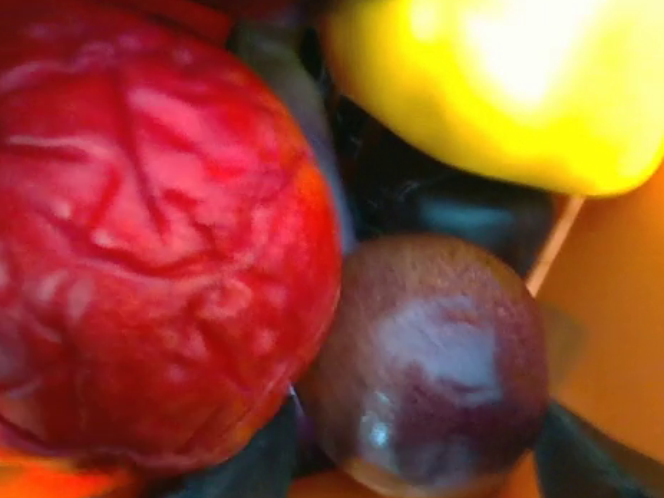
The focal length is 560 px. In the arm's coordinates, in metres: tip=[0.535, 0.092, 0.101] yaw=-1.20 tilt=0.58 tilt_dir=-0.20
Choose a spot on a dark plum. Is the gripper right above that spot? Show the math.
Dark plum: pixel (433, 356)
Going straight down, the gripper lands at: (410, 403)
Offset right in the image ≈ -0.007 m (measured in the arm's xy plane; from this camera angle, the point appears right of the landing spot)
Offset up in the image ≈ 0.029 m
Image right, in the arm's axes = (cos(yaw), sin(yaw)) = (cos(-1.20), sin(-1.20)) = (0.362, -0.932)
Image up, in the arm's axes = (-sin(yaw), cos(yaw)) = (0.932, 0.362)
Move = offset right × image right + offset up × image up = -0.007 × (0.362, -0.932) + 0.029 × (0.932, 0.362) = (0.024, 0.017) m
Target = tip + move = (0.535, 0.092) + (0.024, 0.017) = (0.559, 0.109) m
Distance to move = √(0.024² + 0.017²) = 0.029 m
Lined up (within 0.02 m)? 0.029 ≥ 0.02, so no
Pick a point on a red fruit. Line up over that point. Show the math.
Red fruit: pixel (126, 224)
Going straight down, the gripper lands at: (410, 403)
Offset right in the image ≈ -0.052 m
Offset up in the image ≈ 0.061 m
Image right, in the arm's axes = (cos(yaw), sin(yaw)) = (cos(-1.20), sin(-1.20)) = (0.362, -0.932)
Image up, in the arm's axes = (-sin(yaw), cos(yaw)) = (0.932, 0.362)
Move = offset right × image right + offset up × image up = -0.052 × (0.362, -0.932) + 0.061 × (0.932, 0.362) = (0.038, 0.071) m
Target = tip + move = (0.535, 0.092) + (0.038, 0.071) = (0.573, 0.163) m
Distance to move = √(0.038² + 0.071²) = 0.081 m
Lined up already (within 0.02 m)? 0.081 ≥ 0.02, so no
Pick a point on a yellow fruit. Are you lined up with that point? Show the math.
Yellow fruit: pixel (541, 53)
Going straight down, the gripper lands at: (410, 403)
Offset right in the image ≈ 0.016 m
Offset up in the image ≈ 0.082 m
Image right, in the arm's axes = (cos(yaw), sin(yaw)) = (cos(-1.20), sin(-1.20)) = (0.362, -0.932)
Image up, in the arm's axes = (-sin(yaw), cos(yaw)) = (0.932, 0.362)
Move = offset right × image right + offset up × image up = 0.016 × (0.362, -0.932) + 0.082 × (0.932, 0.362) = (0.082, 0.015) m
Target = tip + move = (0.535, 0.092) + (0.082, 0.015) = (0.617, 0.107) m
Distance to move = √(0.082² + 0.015²) = 0.083 m
Lined up (within 0.02 m)? 0.083 ≥ 0.02, so no
